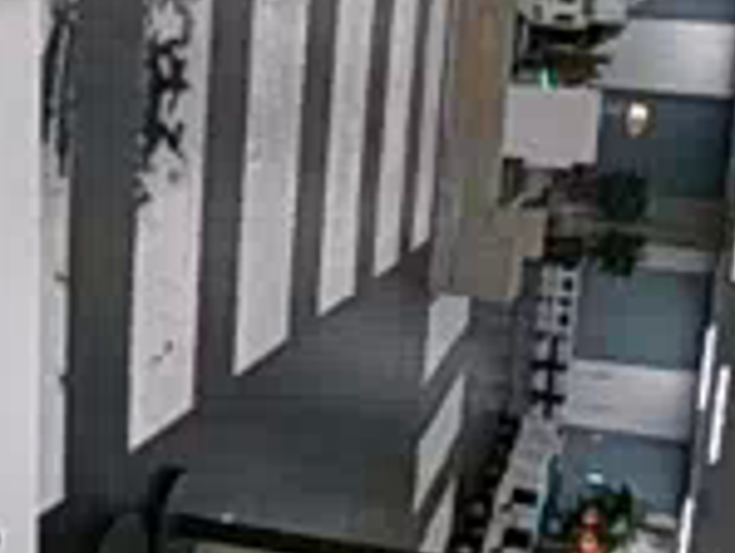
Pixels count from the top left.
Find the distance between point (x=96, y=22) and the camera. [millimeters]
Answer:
2293 mm.
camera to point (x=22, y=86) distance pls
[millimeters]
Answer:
692 mm.
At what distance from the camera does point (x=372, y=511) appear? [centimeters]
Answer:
585.3 cm.
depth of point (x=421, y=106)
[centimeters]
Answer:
584.1 cm.
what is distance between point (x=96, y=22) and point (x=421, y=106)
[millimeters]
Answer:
3675 mm.
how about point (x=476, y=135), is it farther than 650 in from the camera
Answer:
No.
